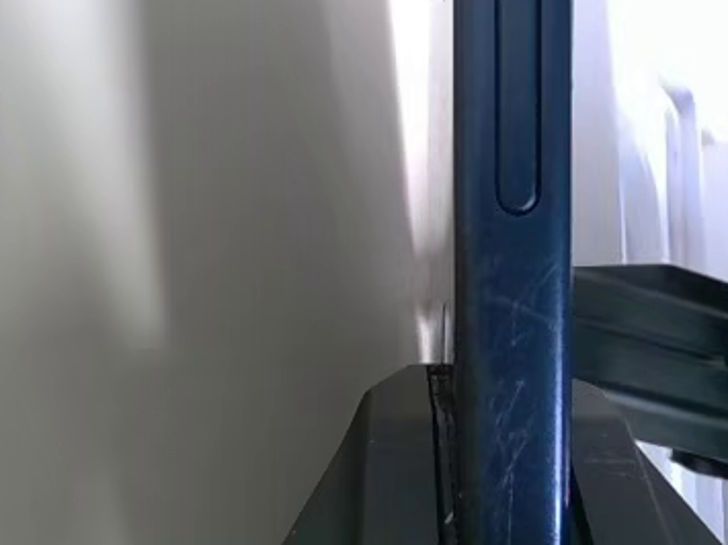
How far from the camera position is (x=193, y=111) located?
108 millimetres

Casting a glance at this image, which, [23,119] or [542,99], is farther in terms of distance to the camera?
[23,119]

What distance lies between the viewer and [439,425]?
7.6 cm

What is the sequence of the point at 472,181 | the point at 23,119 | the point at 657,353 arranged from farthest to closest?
the point at 657,353 → the point at 23,119 → the point at 472,181

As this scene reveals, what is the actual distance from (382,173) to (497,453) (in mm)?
88

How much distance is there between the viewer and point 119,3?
0.10 m

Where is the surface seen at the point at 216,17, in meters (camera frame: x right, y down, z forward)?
(-0.020, -0.035, 0.115)

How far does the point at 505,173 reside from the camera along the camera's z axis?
0.07 meters

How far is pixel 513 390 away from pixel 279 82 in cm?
7.7

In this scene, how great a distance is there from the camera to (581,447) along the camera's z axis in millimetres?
73

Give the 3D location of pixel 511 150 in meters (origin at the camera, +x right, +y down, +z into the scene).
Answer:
(0.012, -0.010, 0.066)

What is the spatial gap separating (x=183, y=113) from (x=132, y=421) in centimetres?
4.0

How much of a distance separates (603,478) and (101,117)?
0.223 feet

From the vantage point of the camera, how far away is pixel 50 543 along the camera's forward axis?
8.1 cm

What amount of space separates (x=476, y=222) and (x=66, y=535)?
2.10 inches

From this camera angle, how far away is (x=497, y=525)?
6.1 centimetres

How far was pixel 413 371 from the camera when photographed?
0.09 meters

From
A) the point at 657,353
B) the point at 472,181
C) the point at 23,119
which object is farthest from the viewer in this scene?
the point at 657,353

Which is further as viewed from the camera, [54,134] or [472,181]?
[54,134]

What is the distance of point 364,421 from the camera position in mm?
77

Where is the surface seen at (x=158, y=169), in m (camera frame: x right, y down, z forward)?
(-0.025, -0.013, 0.101)

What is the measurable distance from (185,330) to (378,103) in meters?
0.07
